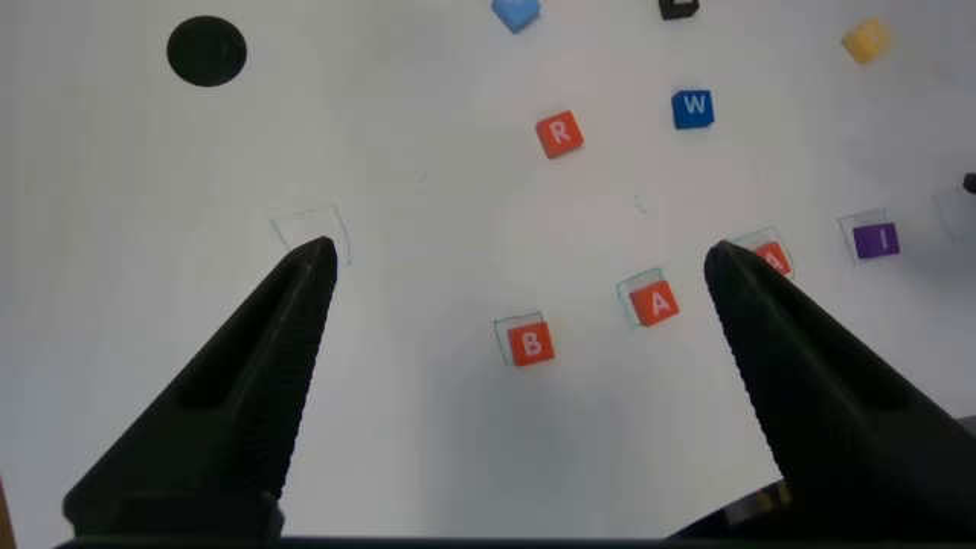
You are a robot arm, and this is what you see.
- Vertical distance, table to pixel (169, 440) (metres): 0.312
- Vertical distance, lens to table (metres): 0.390
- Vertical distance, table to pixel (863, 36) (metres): 0.016
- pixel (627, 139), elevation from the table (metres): 0.000
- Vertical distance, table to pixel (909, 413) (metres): 0.324
